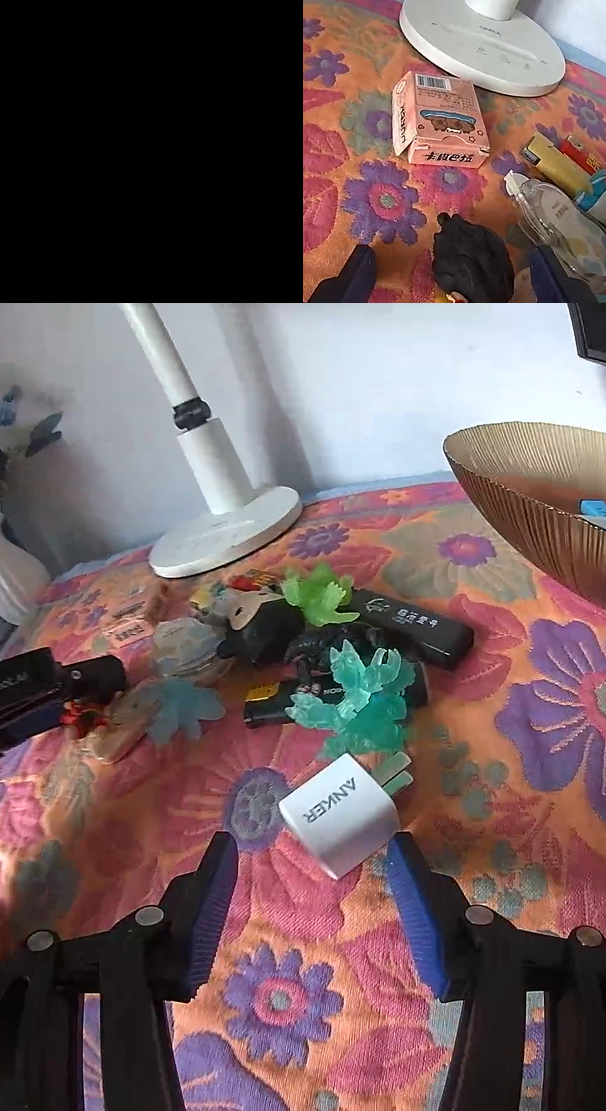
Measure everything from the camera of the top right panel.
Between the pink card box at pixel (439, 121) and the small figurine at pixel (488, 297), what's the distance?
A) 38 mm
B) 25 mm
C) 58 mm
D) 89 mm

D

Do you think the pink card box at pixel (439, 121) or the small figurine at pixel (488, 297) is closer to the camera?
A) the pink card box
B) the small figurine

B

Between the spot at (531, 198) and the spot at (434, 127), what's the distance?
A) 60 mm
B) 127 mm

A

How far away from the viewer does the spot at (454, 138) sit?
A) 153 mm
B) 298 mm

A

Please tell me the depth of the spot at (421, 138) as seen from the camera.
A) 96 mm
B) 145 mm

B

